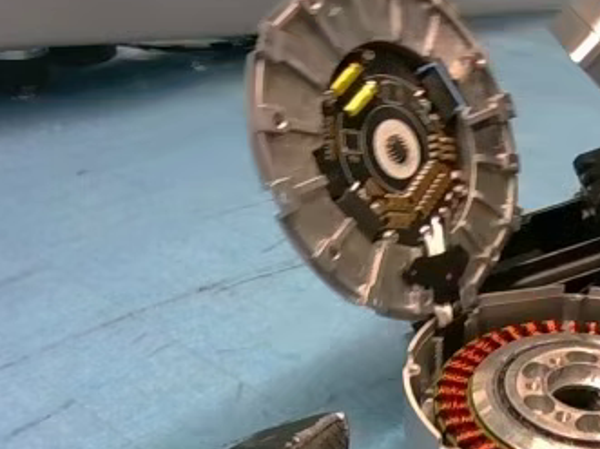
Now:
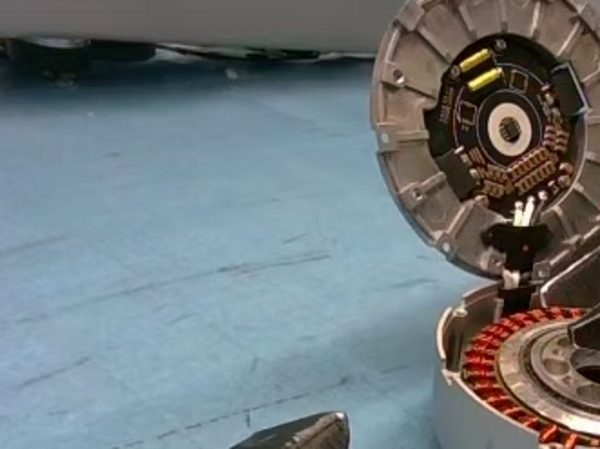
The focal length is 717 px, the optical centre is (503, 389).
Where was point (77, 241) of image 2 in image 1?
[52, 272]
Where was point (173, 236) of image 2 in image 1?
[148, 256]
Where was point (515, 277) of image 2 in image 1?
moved
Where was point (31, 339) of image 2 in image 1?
[15, 385]
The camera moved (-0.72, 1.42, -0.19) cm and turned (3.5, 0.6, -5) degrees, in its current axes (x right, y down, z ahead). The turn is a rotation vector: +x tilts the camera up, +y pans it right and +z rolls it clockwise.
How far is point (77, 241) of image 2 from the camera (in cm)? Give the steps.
Match in image 1: (52, 272)
Lens distortion: too large to triangulate
Depth: about 28.1 cm
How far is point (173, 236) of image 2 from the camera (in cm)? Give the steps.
Match in image 1: (148, 256)
Lens distortion: small
Without the rotation = (148, 256) rotated by (-3.5, -0.6, 5) degrees = (153, 270)
Disparity in y = 270 - 236 = 34 px
Pixels from centre = 270 - 389 = -119 px
Depth = (focal length * move down - pixels from centre * move ahead) / disparity = (717 * 1.42 - (-119) * (-0.19)) / 34 = (1018.14 - 22.61) / 34 = 995.53 / 34 = 29.3 cm
